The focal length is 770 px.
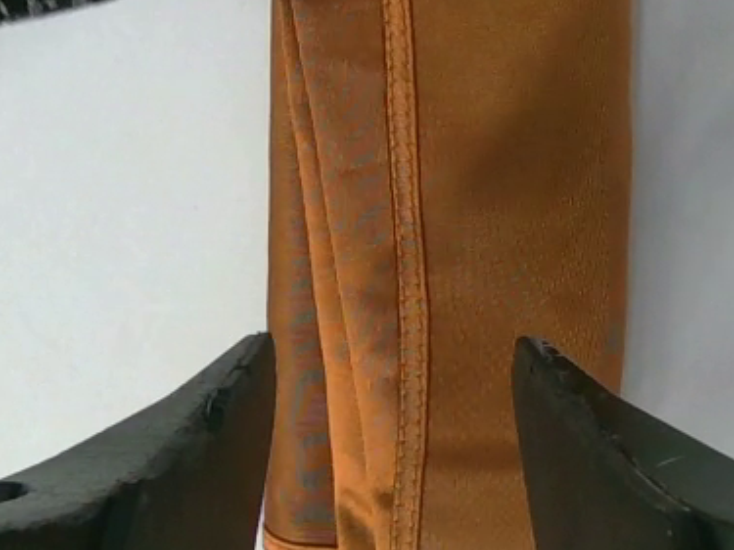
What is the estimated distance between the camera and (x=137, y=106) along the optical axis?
0.226 metres

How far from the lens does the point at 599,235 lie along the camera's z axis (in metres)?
0.175

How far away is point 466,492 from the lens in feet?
0.613

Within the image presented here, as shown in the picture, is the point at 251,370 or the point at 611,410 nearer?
the point at 611,410

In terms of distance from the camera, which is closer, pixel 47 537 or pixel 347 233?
pixel 47 537

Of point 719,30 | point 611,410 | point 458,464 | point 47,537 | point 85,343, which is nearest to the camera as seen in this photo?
point 47,537

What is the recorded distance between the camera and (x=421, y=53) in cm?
17.6

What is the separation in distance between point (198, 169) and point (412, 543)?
0.388ft

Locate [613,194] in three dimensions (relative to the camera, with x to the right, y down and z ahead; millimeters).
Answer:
(57, -18, 173)

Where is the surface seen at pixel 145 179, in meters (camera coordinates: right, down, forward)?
(-0.066, -0.029, 0.231)

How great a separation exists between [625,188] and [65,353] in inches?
7.38

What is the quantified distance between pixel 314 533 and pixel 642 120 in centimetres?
14.2

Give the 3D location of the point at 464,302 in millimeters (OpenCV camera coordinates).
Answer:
(24, 7, 184)

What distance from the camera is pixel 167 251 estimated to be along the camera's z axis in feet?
0.765

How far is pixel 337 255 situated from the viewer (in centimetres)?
19.0

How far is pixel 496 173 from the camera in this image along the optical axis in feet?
0.579

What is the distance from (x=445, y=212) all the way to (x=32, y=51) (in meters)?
0.144

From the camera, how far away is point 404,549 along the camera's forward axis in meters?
0.192

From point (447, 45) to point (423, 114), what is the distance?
1.6cm

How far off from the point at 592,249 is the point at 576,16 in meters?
0.052

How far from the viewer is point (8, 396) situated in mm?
275

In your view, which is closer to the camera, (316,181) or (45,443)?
(316,181)

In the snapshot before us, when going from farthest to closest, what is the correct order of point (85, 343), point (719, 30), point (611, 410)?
point (85, 343), point (719, 30), point (611, 410)
